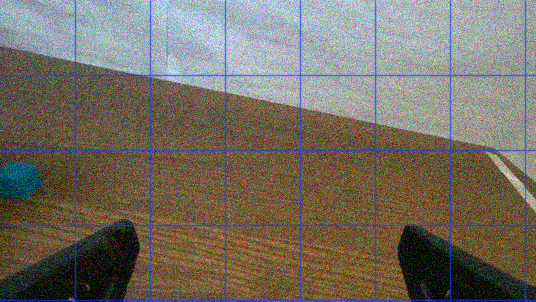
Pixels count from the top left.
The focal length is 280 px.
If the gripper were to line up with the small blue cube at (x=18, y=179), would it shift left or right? left
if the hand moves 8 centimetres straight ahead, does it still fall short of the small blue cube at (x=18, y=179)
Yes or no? yes
